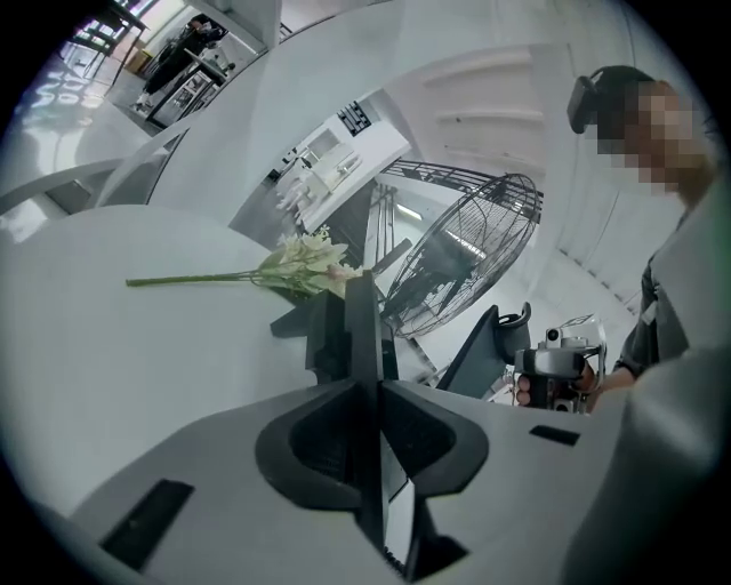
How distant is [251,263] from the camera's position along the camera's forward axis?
23.9 cm

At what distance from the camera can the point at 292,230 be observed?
8.453 ft

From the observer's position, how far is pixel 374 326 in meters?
0.11

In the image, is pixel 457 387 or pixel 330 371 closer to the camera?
pixel 330 371

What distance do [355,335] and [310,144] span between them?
5.61m

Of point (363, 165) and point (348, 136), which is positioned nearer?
point (363, 165)

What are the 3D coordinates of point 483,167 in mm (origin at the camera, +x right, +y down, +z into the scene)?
(2779, -2911, 2982)

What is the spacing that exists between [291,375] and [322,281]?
139mm

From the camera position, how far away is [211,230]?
201 mm

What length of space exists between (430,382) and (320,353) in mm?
3260

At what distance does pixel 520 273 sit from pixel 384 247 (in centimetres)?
272.5

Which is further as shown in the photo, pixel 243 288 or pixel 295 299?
pixel 295 299

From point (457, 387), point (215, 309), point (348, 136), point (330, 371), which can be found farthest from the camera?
point (348, 136)

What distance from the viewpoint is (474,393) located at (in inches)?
21.26

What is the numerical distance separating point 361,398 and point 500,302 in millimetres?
3640

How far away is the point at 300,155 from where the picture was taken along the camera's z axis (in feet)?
12.27

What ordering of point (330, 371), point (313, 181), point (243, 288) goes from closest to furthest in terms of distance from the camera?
point (330, 371)
point (243, 288)
point (313, 181)

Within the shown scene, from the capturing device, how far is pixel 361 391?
0.10 meters

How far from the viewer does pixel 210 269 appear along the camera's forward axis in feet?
0.54

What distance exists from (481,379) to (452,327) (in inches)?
110.96

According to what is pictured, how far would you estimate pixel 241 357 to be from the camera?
0.456ft

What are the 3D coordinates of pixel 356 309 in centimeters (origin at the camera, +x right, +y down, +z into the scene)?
(-0.4, 1.1, 12.1)

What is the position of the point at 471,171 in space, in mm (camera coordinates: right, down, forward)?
(2452, -2763, 3073)
